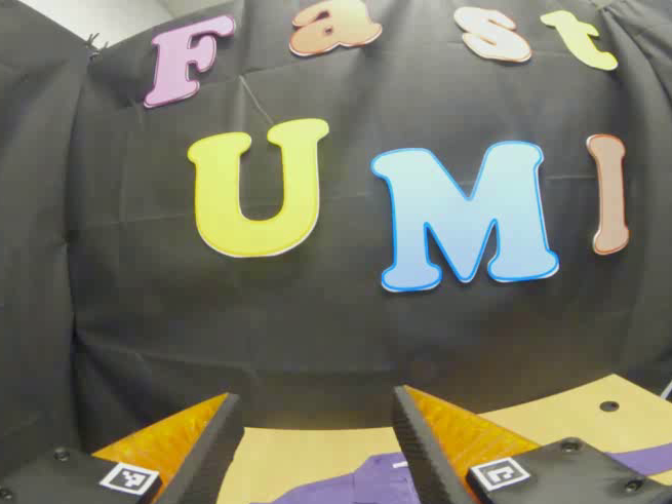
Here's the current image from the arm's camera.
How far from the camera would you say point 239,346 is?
Estimated at 718 mm.
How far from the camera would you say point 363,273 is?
Estimated at 693 mm.
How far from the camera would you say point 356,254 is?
Estimated at 698 mm.
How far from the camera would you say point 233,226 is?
Estimated at 752 mm.
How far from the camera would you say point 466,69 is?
Estimated at 686 mm.
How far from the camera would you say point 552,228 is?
Estimated at 635 mm.
